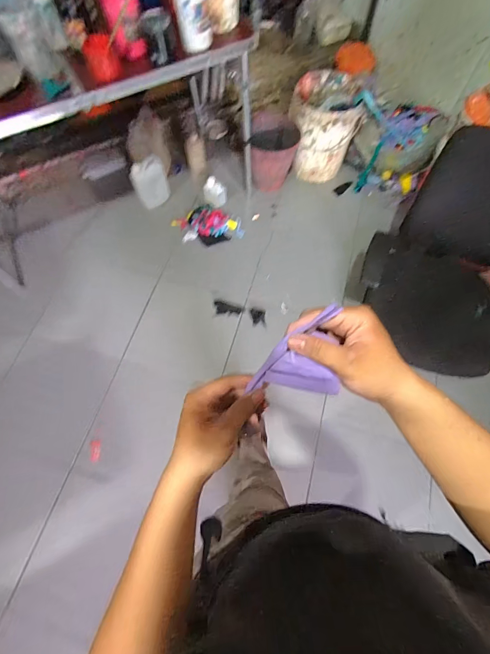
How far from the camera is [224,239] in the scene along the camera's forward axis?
1.528 metres

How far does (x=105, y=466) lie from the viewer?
118.4 cm

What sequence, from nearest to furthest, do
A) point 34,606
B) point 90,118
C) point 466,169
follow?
point 34,606, point 466,169, point 90,118

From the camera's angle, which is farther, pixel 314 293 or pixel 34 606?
pixel 314 293

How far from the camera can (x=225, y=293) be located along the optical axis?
1.468m

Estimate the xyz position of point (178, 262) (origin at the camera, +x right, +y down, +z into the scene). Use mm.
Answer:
(-296, -287, 1485)

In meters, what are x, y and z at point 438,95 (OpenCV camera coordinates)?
(0.922, -1.106, 1.553)

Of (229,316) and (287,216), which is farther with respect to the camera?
(287,216)

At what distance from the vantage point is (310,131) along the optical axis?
55.10 inches

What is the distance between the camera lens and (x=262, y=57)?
67.76 inches

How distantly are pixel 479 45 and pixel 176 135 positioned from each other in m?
1.357

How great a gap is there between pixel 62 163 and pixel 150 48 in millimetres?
856

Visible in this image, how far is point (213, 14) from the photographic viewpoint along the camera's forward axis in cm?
95.4

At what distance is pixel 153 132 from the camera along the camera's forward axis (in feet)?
4.958

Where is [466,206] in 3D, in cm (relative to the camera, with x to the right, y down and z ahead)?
(88.8, -48.2, 131.5)

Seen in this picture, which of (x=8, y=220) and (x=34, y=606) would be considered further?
(x=8, y=220)

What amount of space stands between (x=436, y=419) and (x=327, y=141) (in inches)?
59.03

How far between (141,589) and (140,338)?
1.160 m

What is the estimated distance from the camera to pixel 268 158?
1.462 meters

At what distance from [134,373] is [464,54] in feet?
6.355

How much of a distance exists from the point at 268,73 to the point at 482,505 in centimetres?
214.6

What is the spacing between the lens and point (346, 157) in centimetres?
157.2

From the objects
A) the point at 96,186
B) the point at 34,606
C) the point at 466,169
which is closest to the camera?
the point at 34,606
